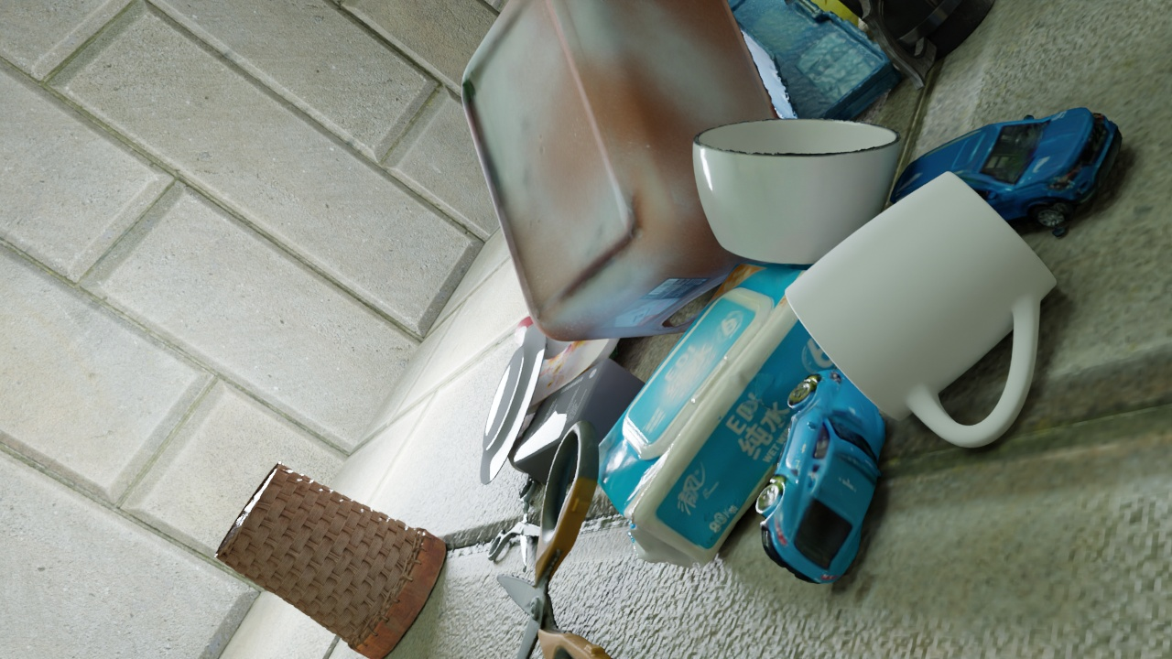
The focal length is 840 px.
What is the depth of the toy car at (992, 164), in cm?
42.1
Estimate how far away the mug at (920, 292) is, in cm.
37.1
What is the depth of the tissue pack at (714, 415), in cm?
50.6
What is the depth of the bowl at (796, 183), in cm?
49.2
